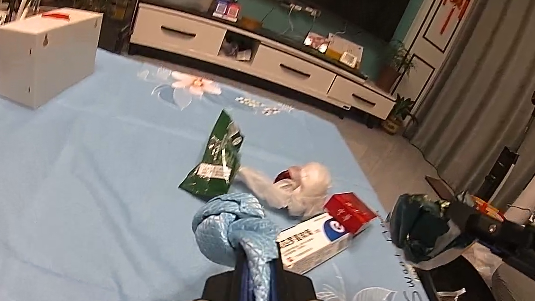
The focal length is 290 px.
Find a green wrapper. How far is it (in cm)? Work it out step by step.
Pixel: (211, 179)
Endpoints: (205, 151), (237, 169)
Span in pixels = √((237 − 205)² + (169 − 151)²) = 37 px
Actual span ≈ 4.6 cm
Depth = focal length × actual span / span in pixels = 290 × 4.6 / 37 = 36.1 cm
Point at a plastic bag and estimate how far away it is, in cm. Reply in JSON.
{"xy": [304, 193], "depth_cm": 35.1}
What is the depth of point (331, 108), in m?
2.191
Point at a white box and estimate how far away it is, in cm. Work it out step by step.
Pixel: (306, 245)
Endpoints: (301, 223), (323, 261)
Span in pixels = √((323 − 301)² + (261 − 223)²) = 44 px
Actual span ≈ 5.1 cm
Depth = focal length × actual span / span in pixels = 290 × 5.1 / 44 = 33.6 cm
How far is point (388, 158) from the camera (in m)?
1.988
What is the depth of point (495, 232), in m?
0.143
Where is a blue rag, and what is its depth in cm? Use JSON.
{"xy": [233, 221], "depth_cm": 11.9}
